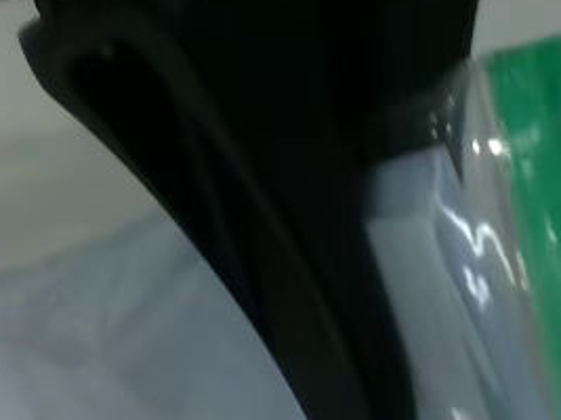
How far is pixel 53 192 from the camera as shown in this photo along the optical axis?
42.7 cm

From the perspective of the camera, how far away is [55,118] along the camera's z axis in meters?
0.45

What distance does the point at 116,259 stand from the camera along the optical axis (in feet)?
1.33

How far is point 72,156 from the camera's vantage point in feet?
1.43

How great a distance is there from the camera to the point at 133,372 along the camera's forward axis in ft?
1.24

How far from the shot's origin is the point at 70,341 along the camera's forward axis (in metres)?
0.39

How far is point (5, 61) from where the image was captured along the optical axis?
46.8 cm
